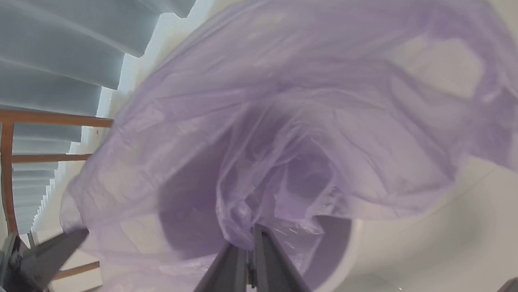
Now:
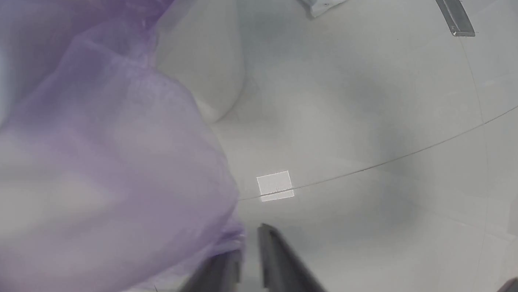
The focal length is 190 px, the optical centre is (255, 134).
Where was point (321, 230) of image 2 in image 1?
[405, 264]
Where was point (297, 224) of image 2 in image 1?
[387, 264]
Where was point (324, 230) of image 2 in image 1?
[408, 263]
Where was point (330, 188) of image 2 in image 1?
[409, 234]
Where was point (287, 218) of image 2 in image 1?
[379, 262]
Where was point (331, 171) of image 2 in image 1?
[408, 222]
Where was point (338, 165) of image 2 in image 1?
[413, 216]
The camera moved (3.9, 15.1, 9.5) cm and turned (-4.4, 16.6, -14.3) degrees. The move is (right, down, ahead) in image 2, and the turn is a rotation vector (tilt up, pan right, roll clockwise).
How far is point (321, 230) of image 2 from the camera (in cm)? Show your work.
Match in image 1: (405, 264)
Lens distortion: too large to triangulate
Depth ≈ 28.5 cm
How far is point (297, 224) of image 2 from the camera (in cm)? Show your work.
Match in image 1: (387, 264)
Lens distortion: too large to triangulate
Depth ≈ 28.7 cm
